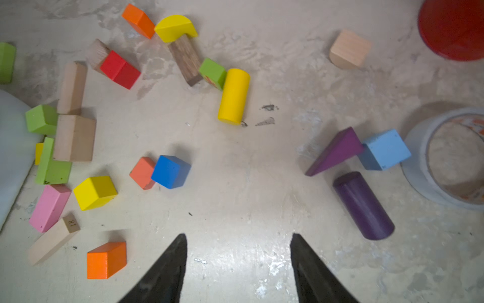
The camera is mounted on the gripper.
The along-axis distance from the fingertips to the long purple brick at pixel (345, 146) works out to 0.10 metres.
